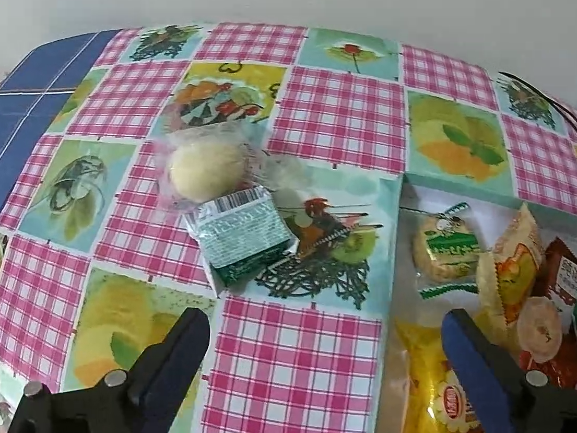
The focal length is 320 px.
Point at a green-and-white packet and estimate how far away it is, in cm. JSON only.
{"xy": [244, 238], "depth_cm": 20.4}
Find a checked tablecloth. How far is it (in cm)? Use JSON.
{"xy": [294, 383], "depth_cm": 19.0}
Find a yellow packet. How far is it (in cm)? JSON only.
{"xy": [434, 405], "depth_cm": 15.1}
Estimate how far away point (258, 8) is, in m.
0.345
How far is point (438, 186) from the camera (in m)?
0.239
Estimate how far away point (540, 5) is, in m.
0.273
